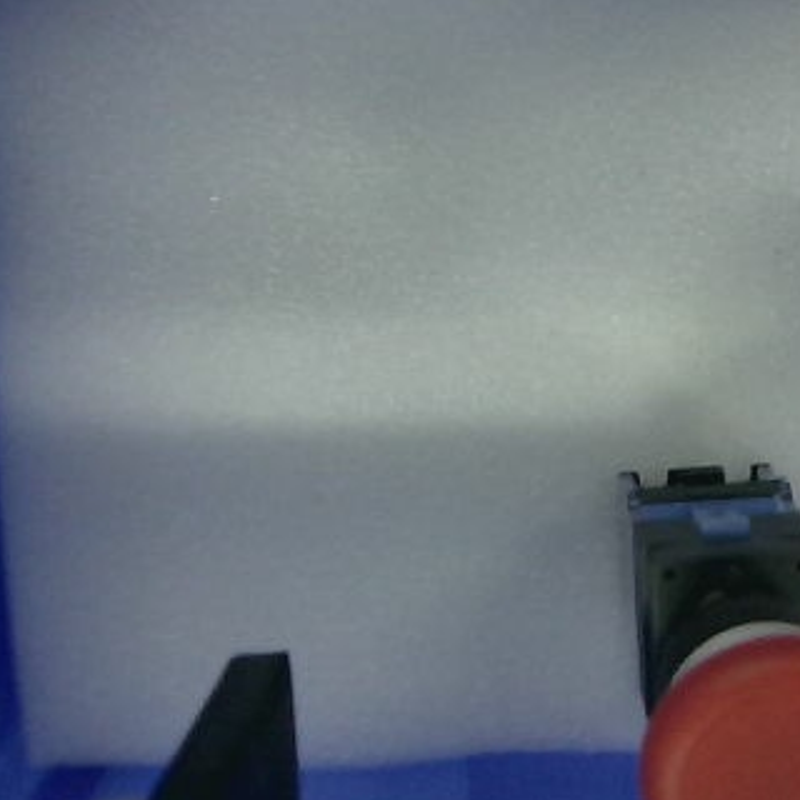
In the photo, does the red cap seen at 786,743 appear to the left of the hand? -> no
